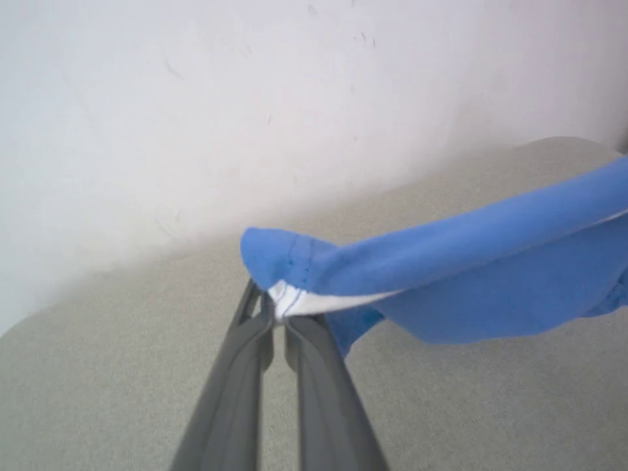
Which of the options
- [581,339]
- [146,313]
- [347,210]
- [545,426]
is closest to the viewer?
[545,426]

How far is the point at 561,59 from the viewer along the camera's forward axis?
59.2cm

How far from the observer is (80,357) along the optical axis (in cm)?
36.7

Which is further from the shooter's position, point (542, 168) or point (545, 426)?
point (542, 168)

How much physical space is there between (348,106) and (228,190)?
24.9cm

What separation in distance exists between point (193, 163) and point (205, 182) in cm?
4.4

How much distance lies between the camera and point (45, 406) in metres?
0.330

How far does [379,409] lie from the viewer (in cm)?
30.8

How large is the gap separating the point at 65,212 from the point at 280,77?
1.344 feet

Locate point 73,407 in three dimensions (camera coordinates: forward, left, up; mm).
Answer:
(326, 261, -187)

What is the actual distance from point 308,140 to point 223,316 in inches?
12.68

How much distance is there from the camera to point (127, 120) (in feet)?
1.397

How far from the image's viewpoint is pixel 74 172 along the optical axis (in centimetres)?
45.2

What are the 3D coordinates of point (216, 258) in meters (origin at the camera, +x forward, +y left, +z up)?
(0.463, 0.144, -0.035)

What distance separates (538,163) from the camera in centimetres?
58.8

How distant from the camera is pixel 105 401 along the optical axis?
32.7cm

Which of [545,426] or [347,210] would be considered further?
[347,210]

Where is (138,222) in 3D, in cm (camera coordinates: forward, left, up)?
(55.5, 31.7, 2.3)

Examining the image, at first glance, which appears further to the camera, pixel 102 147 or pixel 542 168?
pixel 542 168

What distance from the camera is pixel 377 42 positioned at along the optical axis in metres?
0.463

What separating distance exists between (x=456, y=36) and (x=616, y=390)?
0.495 m

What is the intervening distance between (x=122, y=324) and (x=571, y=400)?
19.50 inches

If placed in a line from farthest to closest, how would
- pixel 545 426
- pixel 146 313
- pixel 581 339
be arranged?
1. pixel 146 313
2. pixel 581 339
3. pixel 545 426
